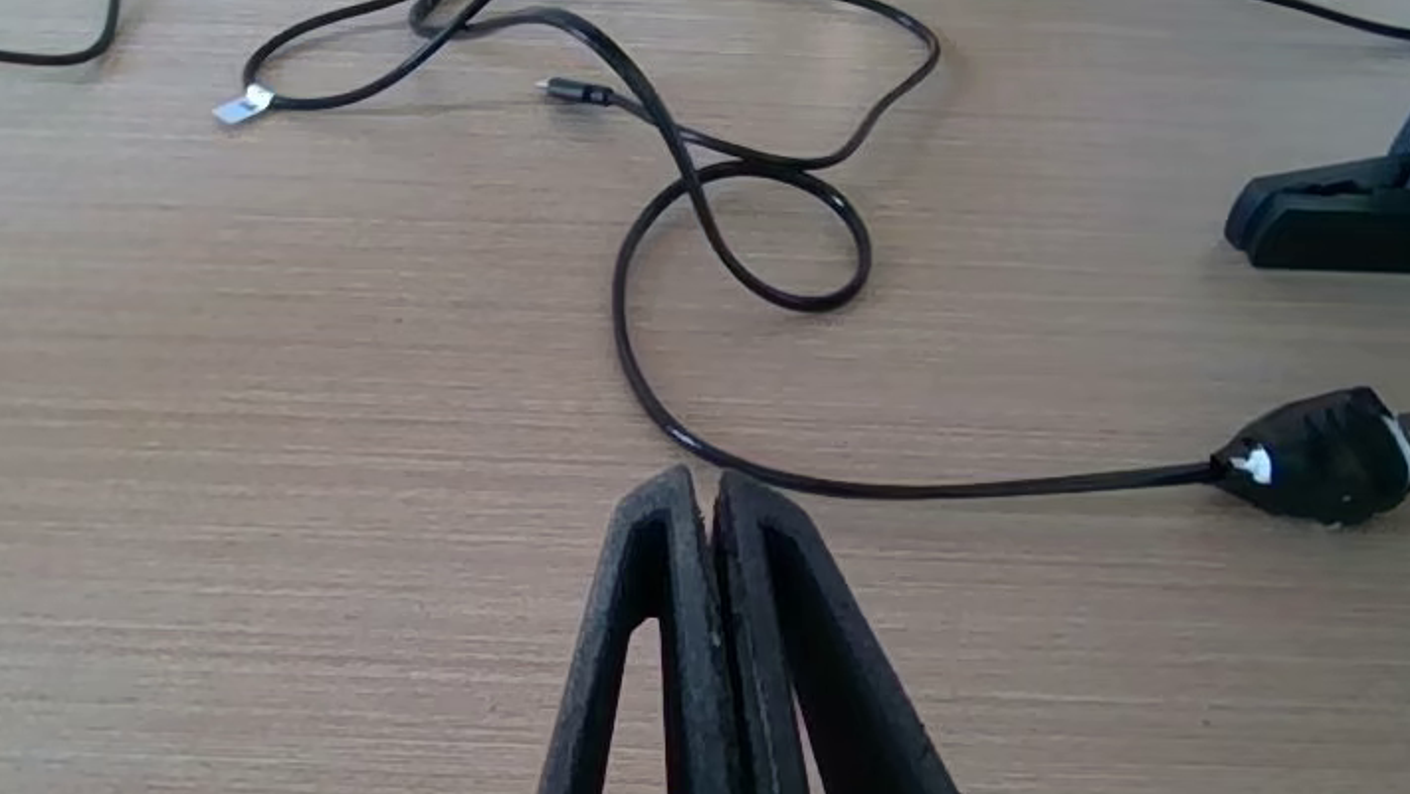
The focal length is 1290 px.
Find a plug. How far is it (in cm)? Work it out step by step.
Pixel: (1329, 460)
Edges: (1301, 400), (1361, 521)
Size in the image = sqrt((1361 - 1301)^2 + (521 - 400)^2) = 135 px
Actual size ≈ 3.2 cm
Depth = focal length * actual size / size in the image = 1290 * 3.2 / 135 = 30.6 cm
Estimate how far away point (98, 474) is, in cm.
31.0
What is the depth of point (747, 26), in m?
0.435
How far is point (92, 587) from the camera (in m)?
0.289
